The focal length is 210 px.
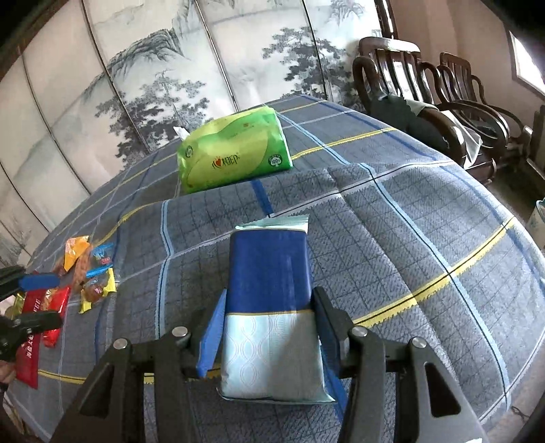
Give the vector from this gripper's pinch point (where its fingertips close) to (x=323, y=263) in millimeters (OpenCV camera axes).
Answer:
(37, -17, 11)

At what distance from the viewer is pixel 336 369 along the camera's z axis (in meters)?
0.065

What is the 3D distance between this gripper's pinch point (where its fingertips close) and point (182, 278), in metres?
0.079

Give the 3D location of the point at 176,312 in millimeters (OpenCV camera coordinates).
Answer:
(-69, 57, 139)

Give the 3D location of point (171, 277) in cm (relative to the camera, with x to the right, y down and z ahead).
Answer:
(-8.2, 3.6, 16.3)

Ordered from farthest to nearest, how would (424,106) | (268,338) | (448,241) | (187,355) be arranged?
(424,106) → (448,241) → (268,338) → (187,355)

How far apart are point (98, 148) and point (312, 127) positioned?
1073mm

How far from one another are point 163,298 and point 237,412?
10.5 centimetres

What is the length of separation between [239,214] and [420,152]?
0.755 ft

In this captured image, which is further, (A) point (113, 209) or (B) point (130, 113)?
(B) point (130, 113)

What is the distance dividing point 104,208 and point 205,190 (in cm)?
30.1

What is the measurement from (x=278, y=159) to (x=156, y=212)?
0.150 meters

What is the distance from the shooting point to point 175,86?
71.3 cm

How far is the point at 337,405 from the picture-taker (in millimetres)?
79

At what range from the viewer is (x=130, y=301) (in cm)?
15.5

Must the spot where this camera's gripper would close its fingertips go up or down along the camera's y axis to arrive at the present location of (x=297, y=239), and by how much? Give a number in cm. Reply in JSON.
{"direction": "up", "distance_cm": 3.5}

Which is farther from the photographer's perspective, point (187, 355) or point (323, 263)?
point (323, 263)

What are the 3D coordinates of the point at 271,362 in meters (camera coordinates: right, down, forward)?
(0.002, 0.060, 0.088)

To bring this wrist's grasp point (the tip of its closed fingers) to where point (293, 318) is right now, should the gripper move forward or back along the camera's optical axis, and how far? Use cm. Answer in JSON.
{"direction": "back", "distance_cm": 2.9}

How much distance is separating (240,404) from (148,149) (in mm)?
1093

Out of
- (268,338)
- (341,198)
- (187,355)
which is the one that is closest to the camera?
(187,355)

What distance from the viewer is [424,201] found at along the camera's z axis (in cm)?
14.6

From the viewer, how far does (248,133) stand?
20.2 cm

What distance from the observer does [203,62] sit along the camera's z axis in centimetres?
68.7

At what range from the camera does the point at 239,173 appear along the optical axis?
0.220m

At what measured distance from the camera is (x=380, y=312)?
0.106m
